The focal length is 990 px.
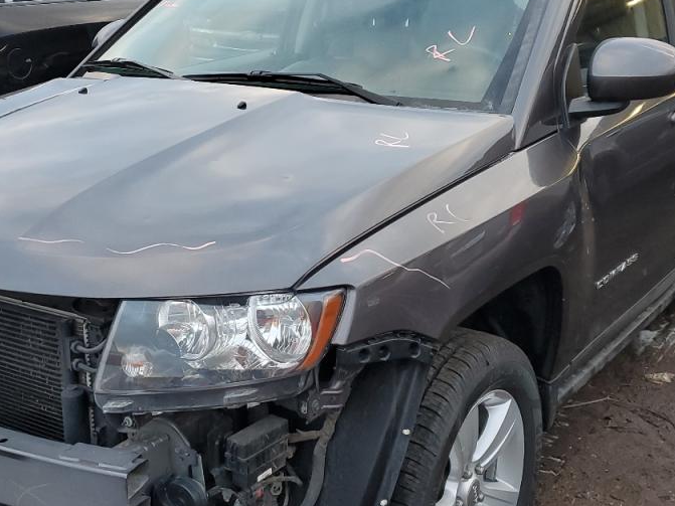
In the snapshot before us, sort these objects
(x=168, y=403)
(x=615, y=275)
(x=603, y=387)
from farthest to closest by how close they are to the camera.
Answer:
(x=603, y=387), (x=615, y=275), (x=168, y=403)

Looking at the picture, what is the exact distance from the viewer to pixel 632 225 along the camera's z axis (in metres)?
3.42

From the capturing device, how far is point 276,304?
6.75ft

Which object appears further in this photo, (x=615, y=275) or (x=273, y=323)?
(x=615, y=275)

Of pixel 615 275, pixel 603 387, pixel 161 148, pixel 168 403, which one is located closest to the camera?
pixel 168 403

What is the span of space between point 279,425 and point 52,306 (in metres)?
0.56

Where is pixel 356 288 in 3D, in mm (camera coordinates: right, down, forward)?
(41, 76, 2104)

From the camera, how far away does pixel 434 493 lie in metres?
2.37

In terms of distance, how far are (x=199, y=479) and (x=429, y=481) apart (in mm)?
573

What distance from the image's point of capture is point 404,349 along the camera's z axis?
2.23 metres

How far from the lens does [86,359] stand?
7.02 ft

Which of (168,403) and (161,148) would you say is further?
(161,148)

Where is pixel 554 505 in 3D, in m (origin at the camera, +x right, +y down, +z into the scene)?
(0.76, 0.88, 3.42)

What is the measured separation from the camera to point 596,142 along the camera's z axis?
3091 millimetres

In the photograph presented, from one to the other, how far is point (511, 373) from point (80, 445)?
1.18 m

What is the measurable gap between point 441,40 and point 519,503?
4.64ft

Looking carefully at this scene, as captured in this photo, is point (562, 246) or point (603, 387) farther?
point (603, 387)

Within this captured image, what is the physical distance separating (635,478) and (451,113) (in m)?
1.70

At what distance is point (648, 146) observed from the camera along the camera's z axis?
3.47 m

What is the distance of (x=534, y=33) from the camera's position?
2.96 metres

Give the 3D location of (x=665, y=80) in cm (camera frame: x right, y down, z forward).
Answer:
(96, -50, 289)

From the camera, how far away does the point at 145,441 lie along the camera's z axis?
81.1 inches

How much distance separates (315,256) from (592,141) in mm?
1327
